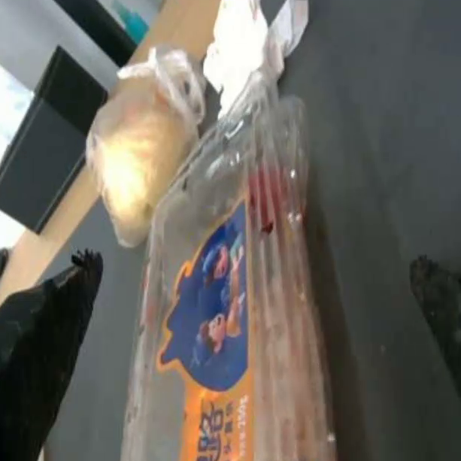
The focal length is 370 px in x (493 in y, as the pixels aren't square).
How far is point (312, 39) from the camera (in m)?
0.233
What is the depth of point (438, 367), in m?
0.120
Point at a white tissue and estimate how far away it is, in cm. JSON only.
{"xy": [244, 46], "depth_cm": 22.3}
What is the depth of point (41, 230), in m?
0.672
